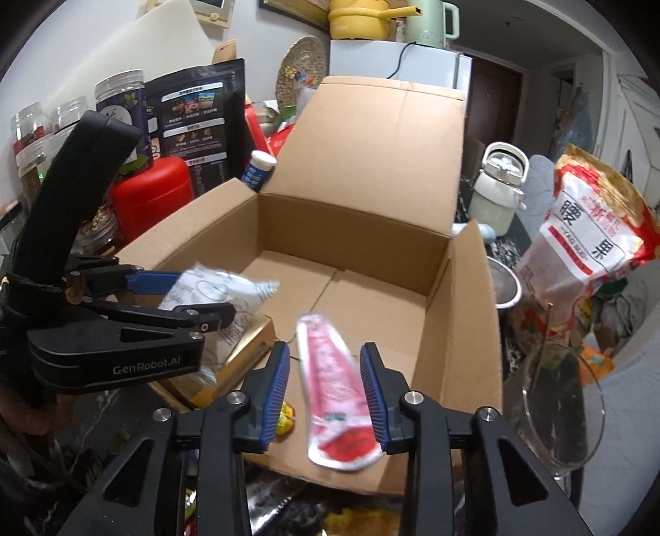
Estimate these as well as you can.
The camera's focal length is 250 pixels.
Operator: Report the depth value at the pink sachet seen at (334, 392).
[A] 9.9 cm
[B] 19.4 cm
[C] 5.1 cm
[D] 37.9 cm
Robot: B
Operator: whats closer to the camera the spot at pixel (433, 80) or the spot at pixel (507, 395)
[A] the spot at pixel (507, 395)
[B] the spot at pixel (433, 80)
Robot: A
Operator: Compared with the spot at pixel (386, 82), is the spot at pixel (429, 201) farther from the camera?
[A] Yes
[B] No
Robot: B
Operator: Find the distance between the spot at pixel (379, 136) and the camera.
[A] 267.8 cm
[B] 27.6 cm
[C] 125.6 cm
[D] 58.9 cm
Robot: B
